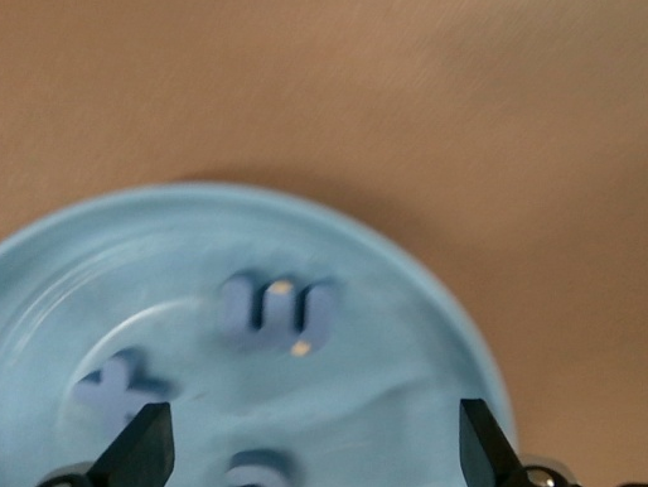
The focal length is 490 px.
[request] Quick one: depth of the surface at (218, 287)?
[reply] Its depth is about 166 millimeters.
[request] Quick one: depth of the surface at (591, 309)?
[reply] Its depth is about 175 millimeters.
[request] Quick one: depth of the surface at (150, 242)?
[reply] Its depth is about 160 millimeters.
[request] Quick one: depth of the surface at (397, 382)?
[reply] Its depth is about 173 millimeters.
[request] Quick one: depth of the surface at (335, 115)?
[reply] Its depth is about 161 millimeters.
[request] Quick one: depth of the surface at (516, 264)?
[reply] Its depth is about 172 millimeters.
